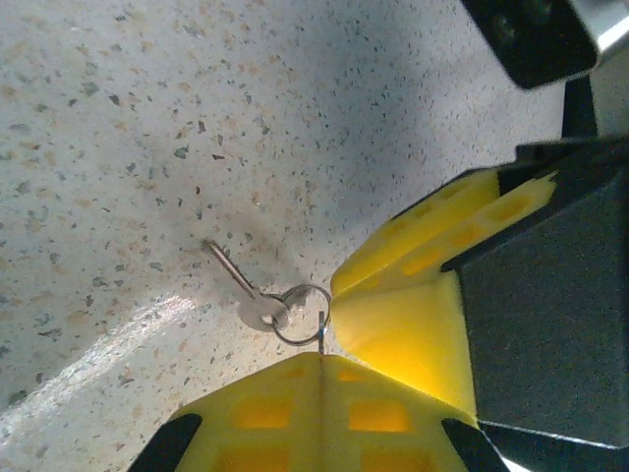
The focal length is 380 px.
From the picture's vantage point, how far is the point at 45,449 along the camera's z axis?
93 millimetres

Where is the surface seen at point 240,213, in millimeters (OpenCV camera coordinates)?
(-24, -7, 126)

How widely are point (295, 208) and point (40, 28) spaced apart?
8.9cm

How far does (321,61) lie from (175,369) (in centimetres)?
11.8

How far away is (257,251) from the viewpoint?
134mm

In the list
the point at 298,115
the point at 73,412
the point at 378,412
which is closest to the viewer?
the point at 378,412

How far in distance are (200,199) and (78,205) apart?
0.033 meters

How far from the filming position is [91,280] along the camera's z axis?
0.312ft

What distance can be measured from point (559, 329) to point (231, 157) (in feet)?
0.320

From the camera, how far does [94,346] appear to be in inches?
3.85

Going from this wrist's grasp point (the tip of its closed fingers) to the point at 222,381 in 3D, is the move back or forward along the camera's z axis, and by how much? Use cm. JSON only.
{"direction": "forward", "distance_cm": 3.8}

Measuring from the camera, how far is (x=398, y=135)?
0.623ft

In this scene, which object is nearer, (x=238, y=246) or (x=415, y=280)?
(x=415, y=280)

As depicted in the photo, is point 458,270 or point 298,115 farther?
point 298,115

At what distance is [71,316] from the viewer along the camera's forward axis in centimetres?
9.3

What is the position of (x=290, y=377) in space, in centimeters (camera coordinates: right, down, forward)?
(-0.5, 2.9, 7.8)

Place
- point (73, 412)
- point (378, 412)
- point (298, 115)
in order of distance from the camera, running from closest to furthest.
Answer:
point (378, 412)
point (73, 412)
point (298, 115)

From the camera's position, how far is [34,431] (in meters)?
0.091

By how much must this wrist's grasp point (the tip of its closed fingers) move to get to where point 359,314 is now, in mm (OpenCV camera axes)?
(10, -14, 4)

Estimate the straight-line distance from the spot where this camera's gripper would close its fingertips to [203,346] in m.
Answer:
0.048

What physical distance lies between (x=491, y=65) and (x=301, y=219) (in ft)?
0.685

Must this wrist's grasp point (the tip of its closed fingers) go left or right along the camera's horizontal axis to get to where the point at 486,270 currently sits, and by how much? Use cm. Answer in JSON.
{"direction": "right", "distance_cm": 3.3}

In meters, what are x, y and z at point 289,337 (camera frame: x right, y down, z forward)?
(-0.010, 0.041, 0.153)

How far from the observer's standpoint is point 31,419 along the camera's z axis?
0.295 ft

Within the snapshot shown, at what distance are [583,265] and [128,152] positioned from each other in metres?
0.107

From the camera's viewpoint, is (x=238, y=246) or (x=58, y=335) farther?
(x=238, y=246)

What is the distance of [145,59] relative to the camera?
9.6 centimetres
